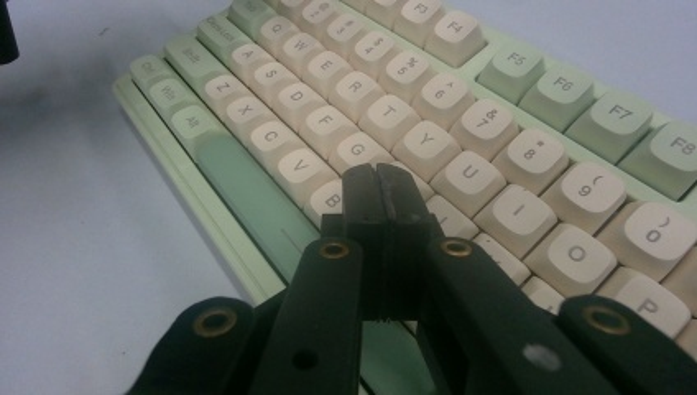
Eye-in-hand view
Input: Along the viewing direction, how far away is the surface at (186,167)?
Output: roughly 13.9 cm
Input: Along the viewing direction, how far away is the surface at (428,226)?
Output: roughly 7.8 cm
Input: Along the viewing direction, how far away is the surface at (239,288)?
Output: roughly 13.5 cm
